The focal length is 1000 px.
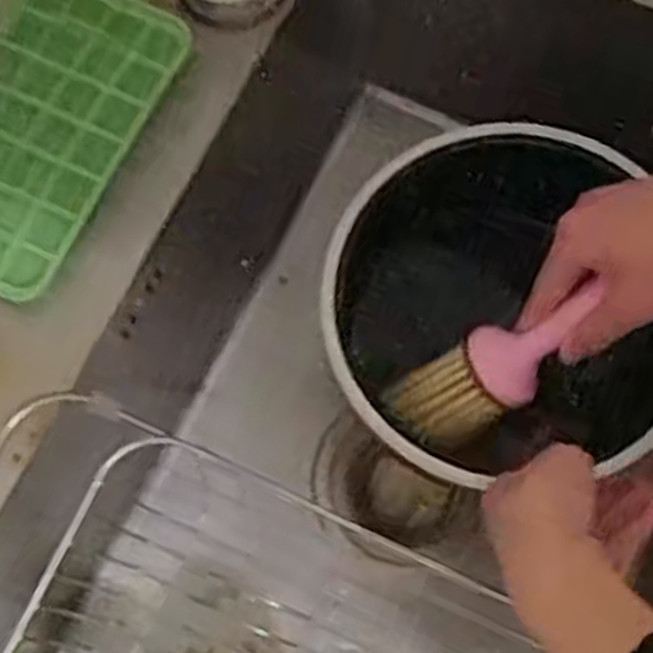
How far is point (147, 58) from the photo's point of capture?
1.837 feet

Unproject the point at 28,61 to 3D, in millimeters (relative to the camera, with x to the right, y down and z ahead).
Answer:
(-162, -144, 554)

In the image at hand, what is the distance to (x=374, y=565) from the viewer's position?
0.656 meters

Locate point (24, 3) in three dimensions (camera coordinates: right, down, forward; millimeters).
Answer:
(-165, -176, 558)

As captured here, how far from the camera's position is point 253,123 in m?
0.676

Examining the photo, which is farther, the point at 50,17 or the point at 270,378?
the point at 270,378

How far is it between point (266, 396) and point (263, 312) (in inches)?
2.37

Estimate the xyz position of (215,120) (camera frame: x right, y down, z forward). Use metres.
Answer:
(-0.063, -0.117, 0.577)

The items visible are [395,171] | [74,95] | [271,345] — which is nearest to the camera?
[74,95]

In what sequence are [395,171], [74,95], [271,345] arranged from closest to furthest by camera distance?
[74,95]
[395,171]
[271,345]

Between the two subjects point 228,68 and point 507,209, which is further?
point 507,209

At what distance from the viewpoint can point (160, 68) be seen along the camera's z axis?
0.559m

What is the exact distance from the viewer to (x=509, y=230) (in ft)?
2.123

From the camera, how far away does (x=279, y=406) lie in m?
0.720

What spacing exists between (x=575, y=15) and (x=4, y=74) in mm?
327

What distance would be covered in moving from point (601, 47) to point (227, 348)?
314 mm

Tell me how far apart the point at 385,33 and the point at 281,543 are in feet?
1.114

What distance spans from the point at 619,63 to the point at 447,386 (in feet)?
0.714

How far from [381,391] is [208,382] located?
126mm

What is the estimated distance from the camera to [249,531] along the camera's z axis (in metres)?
0.674

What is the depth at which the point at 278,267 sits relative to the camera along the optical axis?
70.8cm

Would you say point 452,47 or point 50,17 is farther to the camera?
point 452,47

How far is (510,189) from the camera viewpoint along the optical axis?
636 mm
